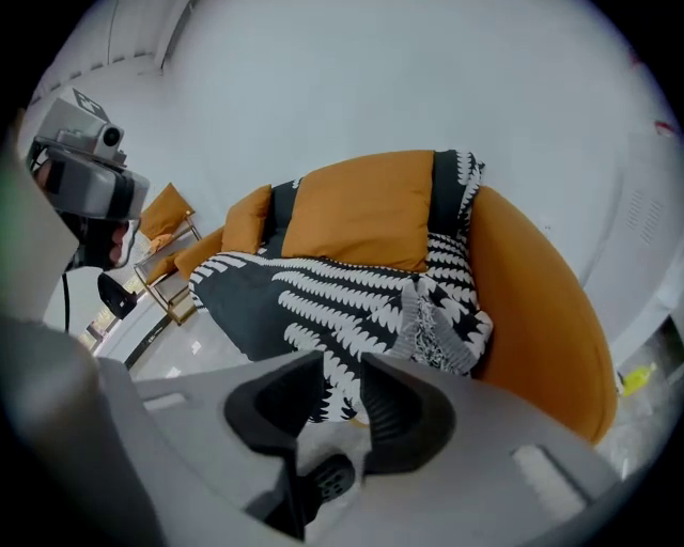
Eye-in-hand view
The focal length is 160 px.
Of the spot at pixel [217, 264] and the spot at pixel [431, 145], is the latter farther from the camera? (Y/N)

N

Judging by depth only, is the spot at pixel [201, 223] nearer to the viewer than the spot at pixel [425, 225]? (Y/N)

N

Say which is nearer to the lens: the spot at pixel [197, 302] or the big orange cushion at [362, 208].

the big orange cushion at [362, 208]

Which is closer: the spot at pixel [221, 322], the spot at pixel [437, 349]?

the spot at pixel [437, 349]

